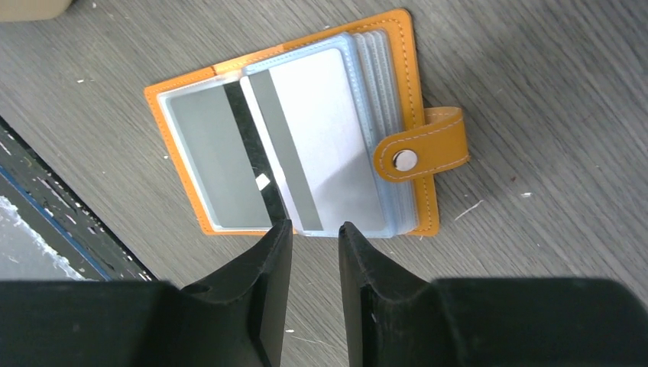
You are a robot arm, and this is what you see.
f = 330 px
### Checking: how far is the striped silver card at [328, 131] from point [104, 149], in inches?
Roughly 7.6 in

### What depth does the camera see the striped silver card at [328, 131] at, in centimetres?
Roughly 14.8 cm

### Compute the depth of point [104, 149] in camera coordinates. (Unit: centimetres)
Roughly 24.7 cm

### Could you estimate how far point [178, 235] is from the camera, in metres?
Roughly 0.259 m

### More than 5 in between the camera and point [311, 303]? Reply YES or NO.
YES

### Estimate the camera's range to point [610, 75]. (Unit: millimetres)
Roughly 113 mm

